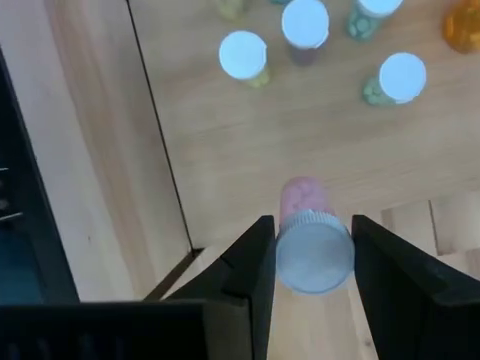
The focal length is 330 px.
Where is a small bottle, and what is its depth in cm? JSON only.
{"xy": [306, 18], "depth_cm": 17.8}
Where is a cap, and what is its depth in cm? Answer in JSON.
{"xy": [242, 49], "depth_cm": 18.2}
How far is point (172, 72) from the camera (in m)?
0.244
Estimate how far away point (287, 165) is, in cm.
25.1
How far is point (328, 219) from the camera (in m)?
0.103
